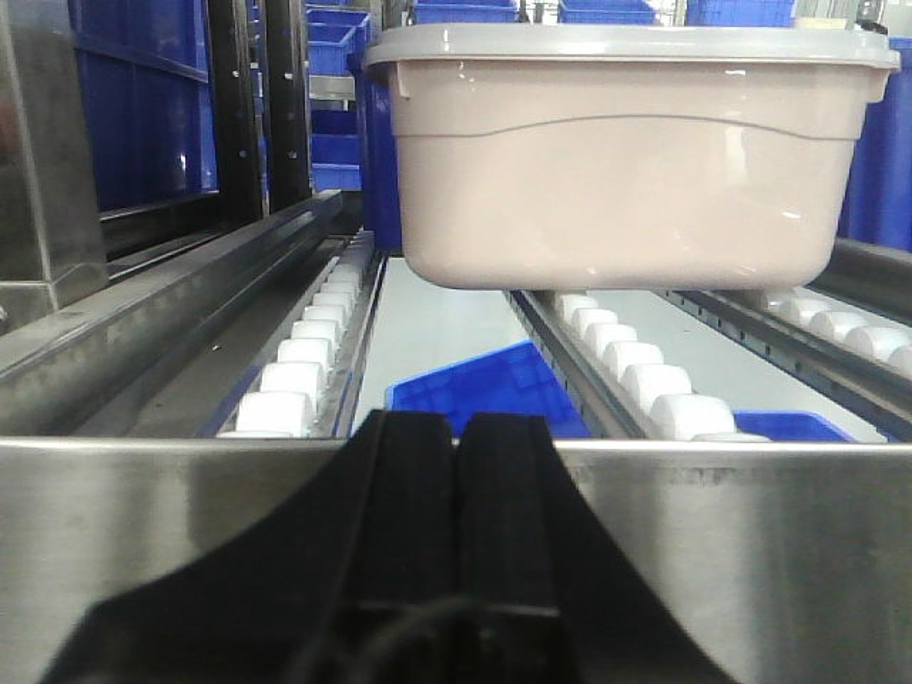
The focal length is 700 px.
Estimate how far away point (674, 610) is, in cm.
17.2
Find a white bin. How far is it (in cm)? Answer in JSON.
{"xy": [614, 156], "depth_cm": 43.3}
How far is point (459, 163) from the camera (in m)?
0.43
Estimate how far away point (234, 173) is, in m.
0.99
